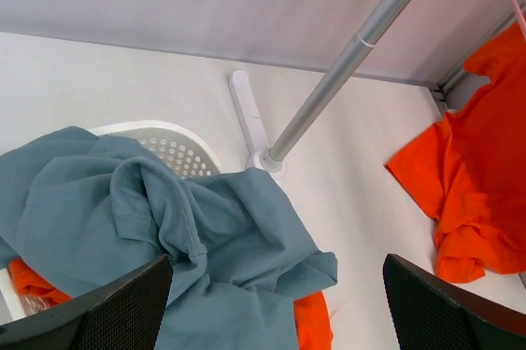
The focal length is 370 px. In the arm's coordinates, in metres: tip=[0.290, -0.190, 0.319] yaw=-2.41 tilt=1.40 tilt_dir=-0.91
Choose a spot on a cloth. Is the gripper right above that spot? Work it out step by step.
Cloth: at (78, 203)
Spot straight below the gripper: (203, 339)
Gap right in the image ~ -0.116 m
Gap up in the image ~ 0.107 m
Image right, in the arm's axes = (cos(yaw), sin(yaw)) = (cos(-2.41), sin(-2.41)) = (-0.744, -0.668)
Image up, in the arm's axes = (-sin(yaw), cos(yaw)) = (0.668, -0.744)
Move = gap right * image right + gap up * image up = -0.116 * (-0.744, -0.668) + 0.107 * (0.668, -0.744) = (0.158, -0.002) m
Goal = tip + move = (0.290, -0.190) + (0.158, -0.002) = (0.448, -0.192) m
Length of the move = sqrt(0.158**2 + (-0.002)**2) = 0.158 m
Lined up (within 0.02 m)? 0.158 >= 0.02, so no
